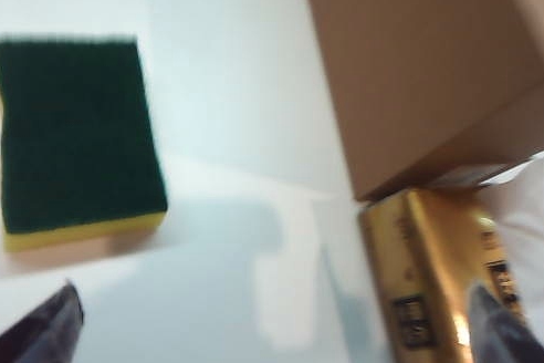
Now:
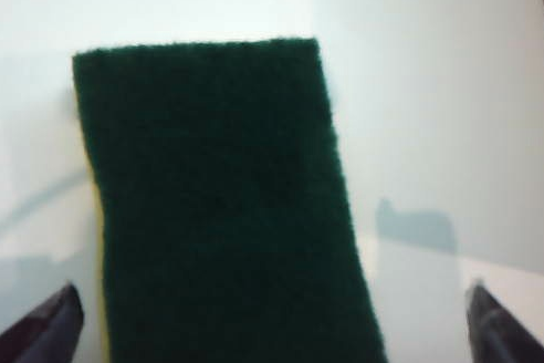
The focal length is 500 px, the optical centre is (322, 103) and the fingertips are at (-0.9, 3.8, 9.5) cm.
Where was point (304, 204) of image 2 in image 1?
[122, 119]
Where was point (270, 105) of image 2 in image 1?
[106, 71]
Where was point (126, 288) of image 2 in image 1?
[18, 146]
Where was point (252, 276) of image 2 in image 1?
[88, 148]
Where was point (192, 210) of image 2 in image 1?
[56, 115]
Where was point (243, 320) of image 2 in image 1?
[81, 167]
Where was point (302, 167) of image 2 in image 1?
[122, 102]
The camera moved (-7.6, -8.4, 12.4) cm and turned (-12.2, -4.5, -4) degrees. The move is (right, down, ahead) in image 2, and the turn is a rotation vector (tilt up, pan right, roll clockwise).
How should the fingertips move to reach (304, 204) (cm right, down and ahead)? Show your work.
Match in image 1: (122, 119)
Lens distortion: small
Without the rotation = (122, 119) rotated by (12.2, 4.5, 4) degrees = (166, 0)
Shift in y = 0 − 204 = -204 px
Pixels from centre = 0 − 103 = -103 px
Depth = (focal length × move down − pixels from centre × move ahead) ÷ shift = (500 × (-8.4) − (-103) × 12.4) ÷ (-204) = (-4200 − (-1277.2)) ÷ (-204) = -2922.8 ÷ (-204) = 14.3 cm
Right of the camera = (x − centre x) × depth ÷ focal length = (304 − 322) × 14.3 ÷ 500 = -0.5 cm
Down from the camera = (y − centre y) × depth ÷ focal length = (204 − 103) × 14.3 ÷ 500 = 2.9 cm
Offset = (right, down, depth) − fingertips = (-0.5, 2.9, 14.3) − (-0.9, 3.8, 9.5) = (0.4, -0.9, 4.8) cm
Would the fingertips close on that exact spot? no
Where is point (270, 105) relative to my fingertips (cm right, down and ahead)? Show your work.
Match in image 1: (106, 71)
Lens distortion: small
Without the rotation = (106, 71) rotated by (12.2, 4.5, 4) degrees = (150, -50)
Shift in y = -50 − 105 = -155 px
Pixels from centre = -50 − 103 = -153 px
Depth = (focal length × move down − pixels from centre × move ahead) ÷ shift = (500 × (-8.4) − (-153) × 12.4) ÷ (-155) = (-4200 − (-1897.2)) ÷ (-155) = -2302.8 ÷ (-155) = 14.9 cm
Right of the camera = (x − centre x) × depth ÷ focal length = (270 − 322) × 14.9 ÷ 500 = -1.5 cm
Down from the camera = (y − centre y) × depth ÷ focal length = (105 − 103) × 14.9 ÷ 500 = 0.1 cm
Offset = (right, down, depth) − fingertips = (-1.5, 0.1, 14.9) − (-0.9, 3.8, 9.5) = (-0.6, -3.7, 5.4) cm
Would the fingertips close on that exact spot? no
